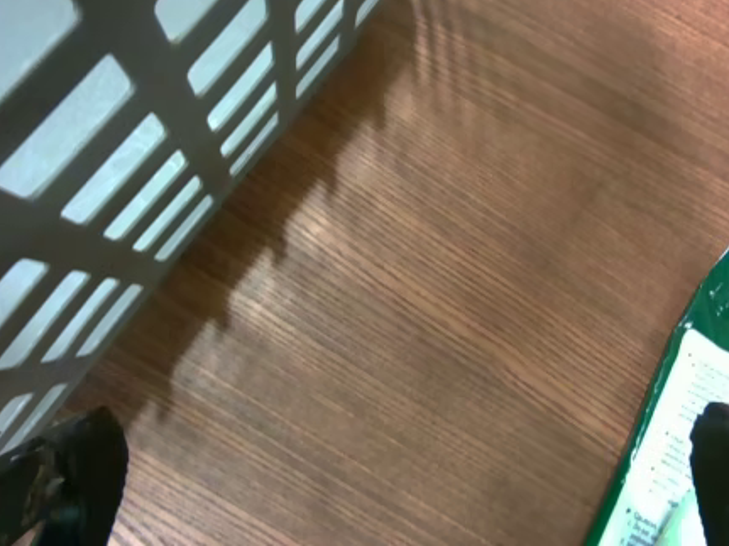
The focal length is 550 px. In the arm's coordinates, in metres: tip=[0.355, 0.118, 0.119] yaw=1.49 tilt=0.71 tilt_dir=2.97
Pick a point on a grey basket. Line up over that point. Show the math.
Grey basket: pixel (36, 227)
Going straight down, the gripper lands at: (384, 405)
Gap right in the image ≈ -0.072 m
Gap up in the image ≈ 0.037 m
Image right, in the arm's axes = (cos(yaw), sin(yaw)) = (cos(1.49), sin(1.49)) = (0.081, 0.997)
Image up, in the arm's axes = (-sin(yaw), cos(yaw)) = (-0.997, 0.081)
Move = gap right × image right + gap up × image up = -0.072 × (0.081, 0.997) + 0.037 × (-0.997, 0.081) = (-0.043, -0.069) m
New position = tip + move = (0.355, 0.118) + (-0.043, -0.069) = (0.312, 0.049) m
Length of the move = √((-0.043)² + (-0.069)²) = 0.081 m
Lined up before moving (within 0.02 m)? 0.081 ≥ 0.02, so no
